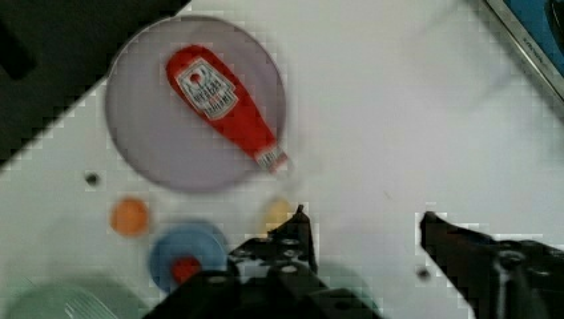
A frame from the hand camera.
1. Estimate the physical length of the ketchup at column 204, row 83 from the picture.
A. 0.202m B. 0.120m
A.
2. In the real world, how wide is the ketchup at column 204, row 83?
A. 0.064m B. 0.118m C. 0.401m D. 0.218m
A.
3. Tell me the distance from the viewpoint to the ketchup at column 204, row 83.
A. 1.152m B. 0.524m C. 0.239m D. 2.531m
B.
